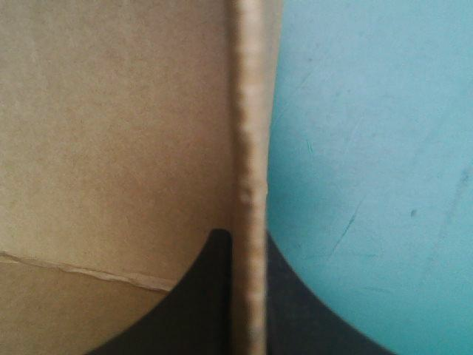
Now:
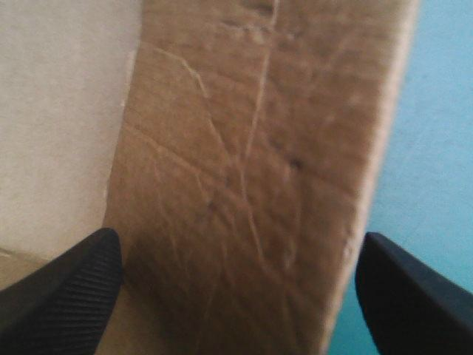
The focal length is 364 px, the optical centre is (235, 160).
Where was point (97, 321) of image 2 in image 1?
on the gripper
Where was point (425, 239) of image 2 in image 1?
[369, 209]
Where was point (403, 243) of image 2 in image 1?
[354, 215]
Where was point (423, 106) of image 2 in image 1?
[349, 112]
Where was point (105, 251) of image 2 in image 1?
on the gripper
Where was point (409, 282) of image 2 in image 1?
on the gripper
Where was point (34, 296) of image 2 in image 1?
on the gripper
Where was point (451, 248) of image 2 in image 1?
[390, 214]
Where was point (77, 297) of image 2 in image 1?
on the gripper
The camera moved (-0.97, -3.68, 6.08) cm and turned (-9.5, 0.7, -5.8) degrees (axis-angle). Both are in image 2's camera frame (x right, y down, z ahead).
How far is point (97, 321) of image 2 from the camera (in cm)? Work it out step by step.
Same point in image 1: it moves with the camera, so can't triangulate
Depth ≈ 10.5 cm
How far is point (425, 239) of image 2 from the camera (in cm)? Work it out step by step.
Same point in image 1: (369, 209)
Lens distortion: small
With the camera's turn undone = (369, 209) rotated by (9.5, -0.7, 5.8) degrees = (360, 161)
Disparity in y = 161 − 239 = -78 px
Pixels from centre = 161 − 160 = 1 px
Depth = (focal length × move down − pixels from centre × move ahead) ÷ disparity = (364 × (-3.68) − 1 × 6.08) ÷ (-78) = (-1339.52 − 6.08) ÷ (-78) = -1345.6 ÷ (-78) = 17.3 cm
